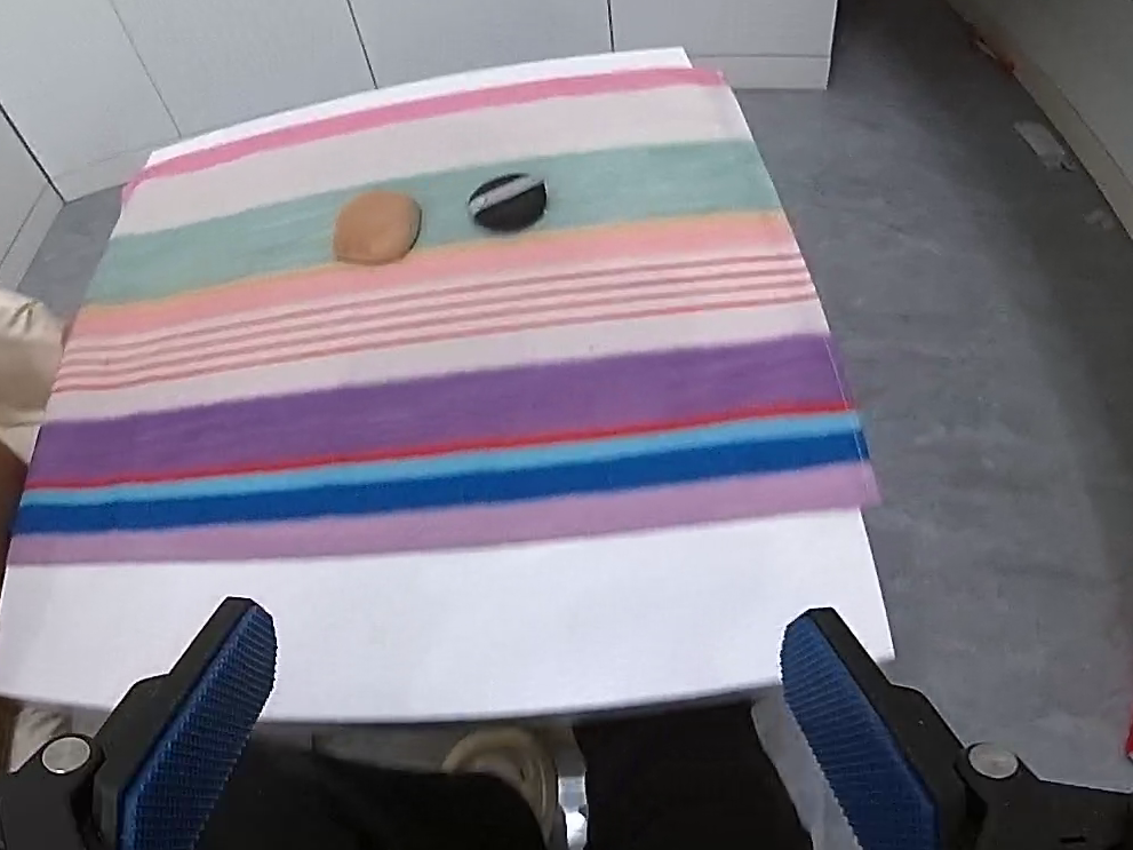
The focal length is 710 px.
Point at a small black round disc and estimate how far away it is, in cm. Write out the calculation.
Location: (507, 203)
Edge pixels: (469, 211), (547, 196)
Span in pixels = √((547 − 469)² + (211 − 196)²) = 79 px
True span ≈ 5.6 cm
Distance from the camera = focal length × true span ÷ span in pixels = 710 × 5.6 ÷ 79 = 50.3 cm
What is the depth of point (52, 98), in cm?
120.3
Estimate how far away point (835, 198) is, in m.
1.08
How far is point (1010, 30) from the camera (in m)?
1.22
